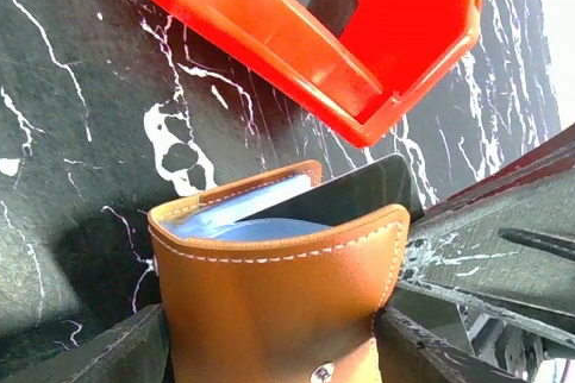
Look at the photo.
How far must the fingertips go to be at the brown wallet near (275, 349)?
2.4 cm away.
